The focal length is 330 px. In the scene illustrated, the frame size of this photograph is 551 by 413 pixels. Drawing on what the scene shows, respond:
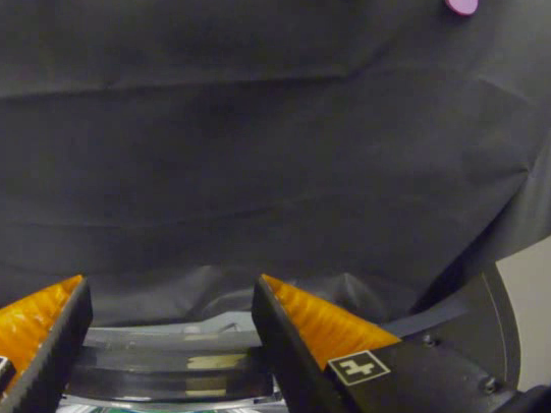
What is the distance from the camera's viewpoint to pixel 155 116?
35.2 cm

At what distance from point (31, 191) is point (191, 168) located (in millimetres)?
249

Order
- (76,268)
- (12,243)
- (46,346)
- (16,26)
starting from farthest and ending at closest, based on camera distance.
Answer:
(76,268) > (12,243) > (16,26) > (46,346)

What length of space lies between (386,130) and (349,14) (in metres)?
0.250

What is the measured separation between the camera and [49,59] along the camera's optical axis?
0.783 ft

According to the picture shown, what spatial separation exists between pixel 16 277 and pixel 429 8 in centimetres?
101.6

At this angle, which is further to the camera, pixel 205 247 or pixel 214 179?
pixel 205 247

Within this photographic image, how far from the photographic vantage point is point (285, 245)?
0.737 meters

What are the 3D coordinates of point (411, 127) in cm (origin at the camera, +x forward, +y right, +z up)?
(54.2, 25.6, 14.6)

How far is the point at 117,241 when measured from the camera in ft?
1.820

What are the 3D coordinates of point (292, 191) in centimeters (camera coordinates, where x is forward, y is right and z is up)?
(57.8, 3.1, 2.9)

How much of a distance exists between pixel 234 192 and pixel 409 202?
454mm

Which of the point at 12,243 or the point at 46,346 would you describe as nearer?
the point at 46,346

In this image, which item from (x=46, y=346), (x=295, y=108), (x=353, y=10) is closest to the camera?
(x=46, y=346)

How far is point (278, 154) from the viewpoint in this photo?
0.483 metres

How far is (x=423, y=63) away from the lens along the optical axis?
426mm

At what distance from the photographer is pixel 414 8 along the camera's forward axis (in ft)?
1.100

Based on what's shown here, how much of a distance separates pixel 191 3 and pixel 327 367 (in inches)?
13.13

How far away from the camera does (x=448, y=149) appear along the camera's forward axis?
64.1 centimetres

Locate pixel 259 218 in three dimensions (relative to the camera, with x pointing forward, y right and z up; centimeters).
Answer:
(61.5, -3.0, -2.5)

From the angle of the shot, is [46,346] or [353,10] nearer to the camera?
[46,346]

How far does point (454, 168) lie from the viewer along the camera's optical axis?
0.707m

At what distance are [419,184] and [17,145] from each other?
762 mm
